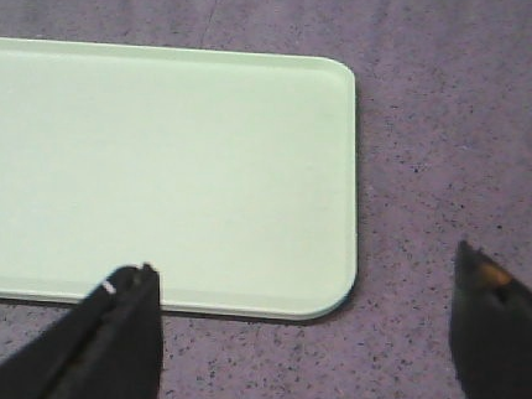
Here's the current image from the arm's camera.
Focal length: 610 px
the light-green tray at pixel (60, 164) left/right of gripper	left
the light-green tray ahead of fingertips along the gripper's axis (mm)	299
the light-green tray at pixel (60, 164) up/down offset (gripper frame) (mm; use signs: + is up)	-98
